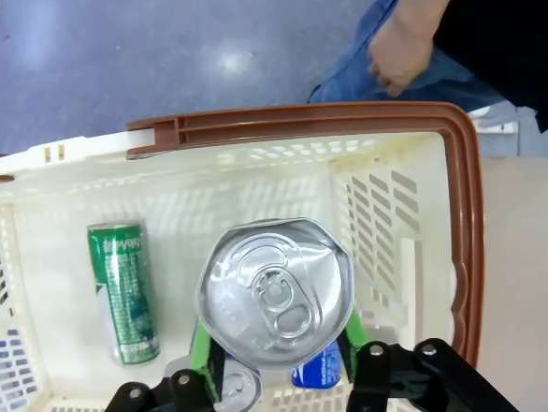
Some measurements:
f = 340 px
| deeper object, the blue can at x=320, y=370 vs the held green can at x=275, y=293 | The blue can |
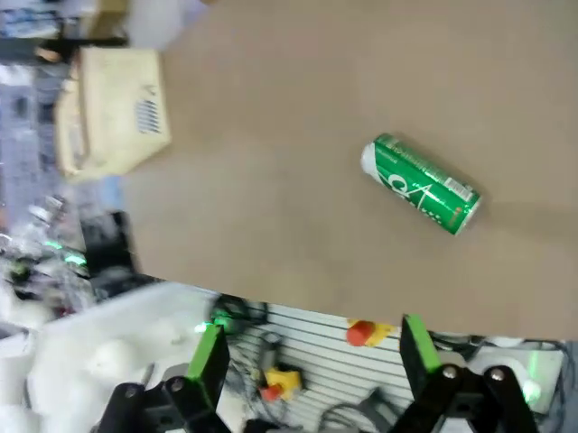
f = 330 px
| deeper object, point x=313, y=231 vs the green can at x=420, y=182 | Point x=313, y=231 |
